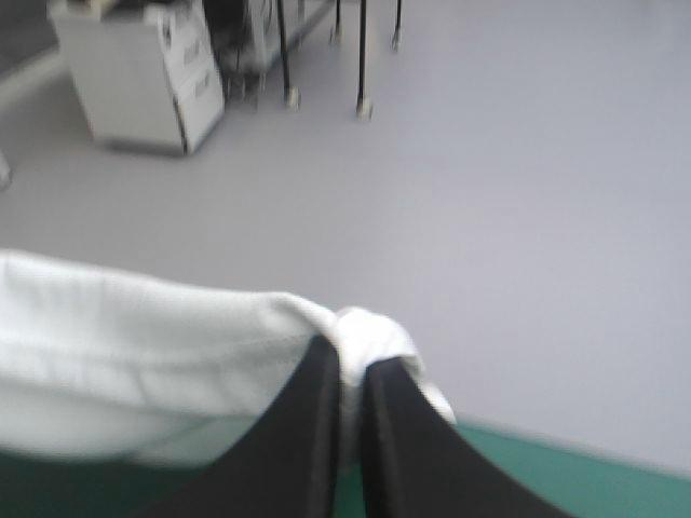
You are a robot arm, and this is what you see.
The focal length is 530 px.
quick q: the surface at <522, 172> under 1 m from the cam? no
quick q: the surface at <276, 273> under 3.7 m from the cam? yes
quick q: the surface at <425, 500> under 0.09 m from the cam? yes
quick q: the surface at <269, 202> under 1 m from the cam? no
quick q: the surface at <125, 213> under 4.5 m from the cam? yes
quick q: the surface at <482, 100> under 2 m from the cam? no
